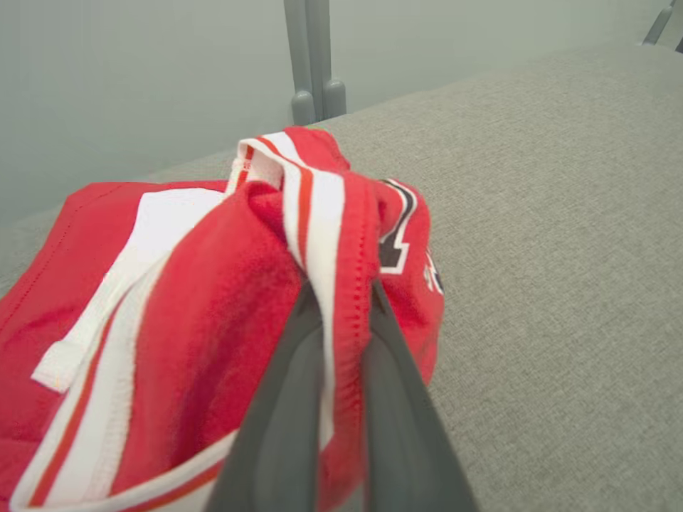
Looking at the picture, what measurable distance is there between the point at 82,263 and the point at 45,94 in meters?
0.37

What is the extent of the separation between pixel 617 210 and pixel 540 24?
694mm

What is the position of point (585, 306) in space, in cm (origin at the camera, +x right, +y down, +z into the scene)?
(13.2, 2.7, 19.2)

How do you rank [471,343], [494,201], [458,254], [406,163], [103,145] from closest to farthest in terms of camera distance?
[471,343] → [458,254] → [494,201] → [406,163] → [103,145]

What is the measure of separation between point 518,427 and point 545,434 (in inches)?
0.47

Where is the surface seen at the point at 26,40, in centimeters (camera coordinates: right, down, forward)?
(-36.1, -24.7, 36.2)

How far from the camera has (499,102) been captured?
327 millimetres

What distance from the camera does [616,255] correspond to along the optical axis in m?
0.21

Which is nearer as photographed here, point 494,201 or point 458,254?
point 458,254

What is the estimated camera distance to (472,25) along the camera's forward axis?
2.093 ft

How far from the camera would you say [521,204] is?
0.24 m

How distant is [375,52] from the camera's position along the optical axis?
1.948 ft

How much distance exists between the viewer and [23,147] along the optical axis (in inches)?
17.23

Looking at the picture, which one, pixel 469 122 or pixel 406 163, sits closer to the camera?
pixel 406 163

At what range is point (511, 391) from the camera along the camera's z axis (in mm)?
167

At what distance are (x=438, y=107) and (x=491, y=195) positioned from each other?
0.14 meters

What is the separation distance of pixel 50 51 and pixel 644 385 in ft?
2.02

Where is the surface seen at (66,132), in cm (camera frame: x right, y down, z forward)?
(-37.8, -17.0, 45.1)

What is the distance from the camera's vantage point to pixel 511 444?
6.07 inches

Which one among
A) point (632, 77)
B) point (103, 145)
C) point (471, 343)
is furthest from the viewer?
point (103, 145)

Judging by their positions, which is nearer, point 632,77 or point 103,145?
point 632,77

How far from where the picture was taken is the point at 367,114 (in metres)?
0.33

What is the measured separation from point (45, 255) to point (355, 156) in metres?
0.22
